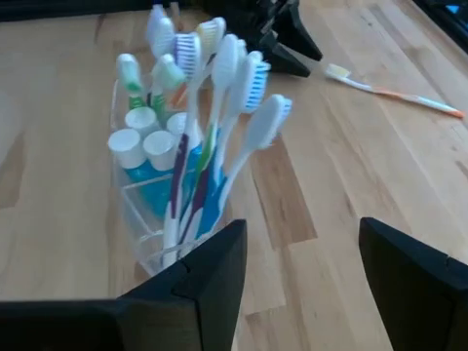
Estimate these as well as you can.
| claw alignment to the toothbrush at (335, 72) | Right 67mm and up 36mm. |
| the toothbrush at (335, 72) offset from fingertips along pointing direction | 356mm. |
